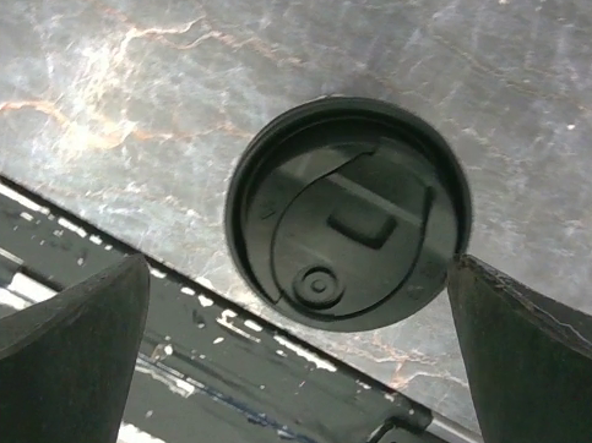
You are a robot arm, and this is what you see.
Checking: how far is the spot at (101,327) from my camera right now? Approximately 11.6 centimeters.
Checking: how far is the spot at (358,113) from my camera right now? Approximately 17.5 centimeters.
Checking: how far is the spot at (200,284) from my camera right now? Approximately 32.6 centimeters.
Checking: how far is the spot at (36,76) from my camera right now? Approximately 28.1 centimeters.
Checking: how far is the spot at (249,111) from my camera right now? Approximately 28.6 centimeters.
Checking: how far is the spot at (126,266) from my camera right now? Approximately 13.6 centimeters.
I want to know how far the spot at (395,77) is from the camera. Approximately 27.7 centimeters.
